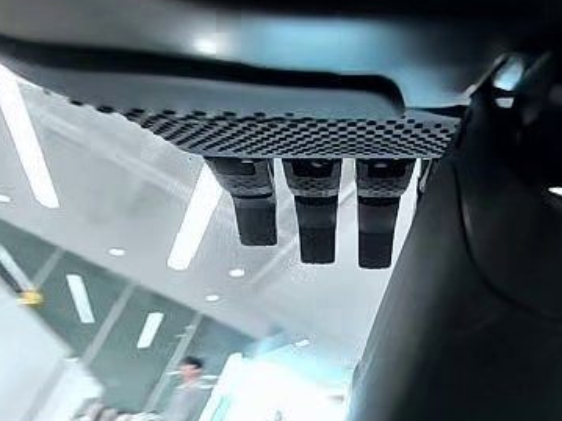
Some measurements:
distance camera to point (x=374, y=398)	7.3 centimeters
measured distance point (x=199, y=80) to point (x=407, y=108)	2.7 centimeters
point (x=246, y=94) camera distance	6.6 centimeters
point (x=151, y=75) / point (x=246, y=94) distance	1.2 centimeters
